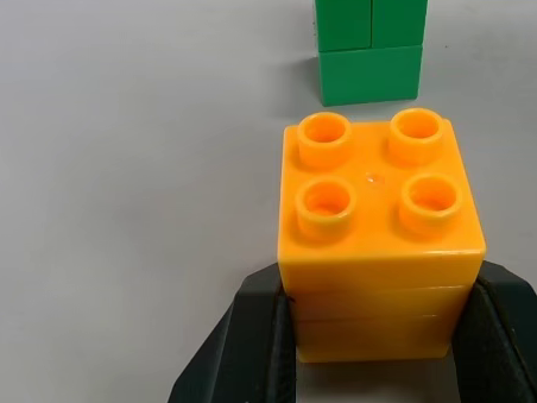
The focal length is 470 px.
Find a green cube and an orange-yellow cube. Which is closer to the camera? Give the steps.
Green cube: at (378, 27), depth: about 14.1 cm
Orange-yellow cube: at (379, 230), depth: about 7.6 cm
Depths: 7.6 < 14.1
Closer: orange-yellow cube
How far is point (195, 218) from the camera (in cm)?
13.2
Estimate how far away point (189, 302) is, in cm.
11.2
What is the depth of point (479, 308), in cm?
7.9
